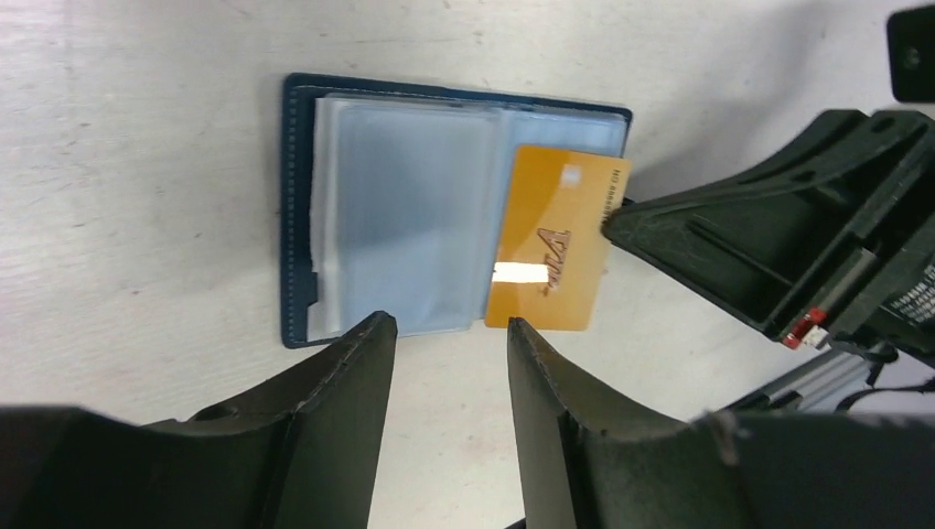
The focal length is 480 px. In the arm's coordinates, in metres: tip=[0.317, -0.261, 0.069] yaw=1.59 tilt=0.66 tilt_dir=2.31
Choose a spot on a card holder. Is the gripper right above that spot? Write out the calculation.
Card holder: at (414, 228)
Where the gripper would land: (389, 263)
Error right in the image ≈ 0.011 m
Error up in the image ≈ 0.013 m
Image right, in the arm's axes = (cos(yaw), sin(yaw)) = (cos(1.59), sin(1.59)) = (-0.019, 1.000)
Image up, in the arm's axes = (-sin(yaw), cos(yaw)) = (-1.000, -0.019)
Move = error right × image right + error up × image up = 0.011 × (-0.019, 1.000) + 0.013 × (-1.000, -0.019) = (-0.013, 0.011) m
Goal = tip + move = (0.317, -0.261) + (-0.013, 0.011) = (0.304, -0.250) m
Distance to move = √((-0.013)² + 0.011²) = 0.017 m
Lined up (within 0.02 m)? 0.017 < 0.02, so yes
